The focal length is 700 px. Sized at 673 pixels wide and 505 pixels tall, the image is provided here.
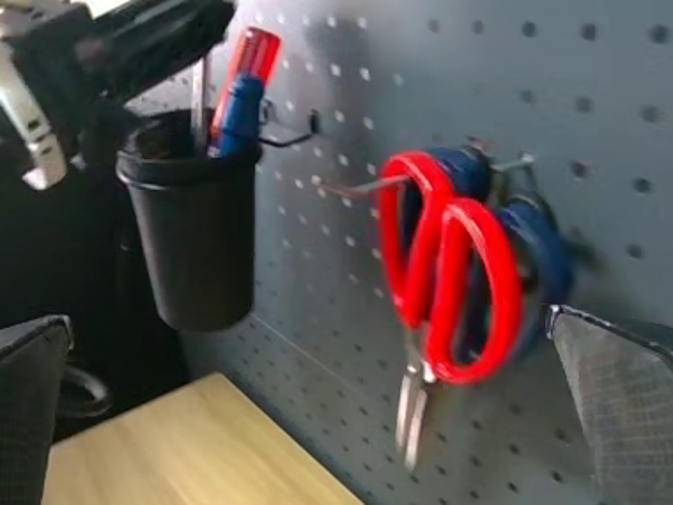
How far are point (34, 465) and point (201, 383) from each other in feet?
1.83

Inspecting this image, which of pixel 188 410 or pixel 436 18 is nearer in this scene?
pixel 436 18

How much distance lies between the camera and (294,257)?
0.45 m

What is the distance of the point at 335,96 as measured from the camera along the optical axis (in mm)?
359

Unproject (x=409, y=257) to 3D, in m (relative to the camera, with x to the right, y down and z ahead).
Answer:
(0.029, 0.002, 0.289)

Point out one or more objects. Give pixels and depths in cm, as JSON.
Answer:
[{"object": "black cup", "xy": [193, 231], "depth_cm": 36.1}]

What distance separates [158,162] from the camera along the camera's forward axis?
13.55 inches

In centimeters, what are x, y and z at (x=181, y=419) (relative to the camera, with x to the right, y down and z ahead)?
(-13.2, 14.3, 58.2)

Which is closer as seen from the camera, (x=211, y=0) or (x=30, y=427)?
(x=30, y=427)

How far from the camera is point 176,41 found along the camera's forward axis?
0.29 meters

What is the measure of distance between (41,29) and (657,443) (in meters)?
0.24

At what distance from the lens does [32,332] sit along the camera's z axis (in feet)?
0.29

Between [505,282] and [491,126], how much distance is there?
67 millimetres

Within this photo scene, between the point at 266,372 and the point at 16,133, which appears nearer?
the point at 16,133

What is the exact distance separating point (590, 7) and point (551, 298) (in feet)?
0.33

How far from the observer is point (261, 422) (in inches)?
22.40

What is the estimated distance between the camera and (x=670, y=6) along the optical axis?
8.47 inches

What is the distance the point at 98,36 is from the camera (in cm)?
26.8
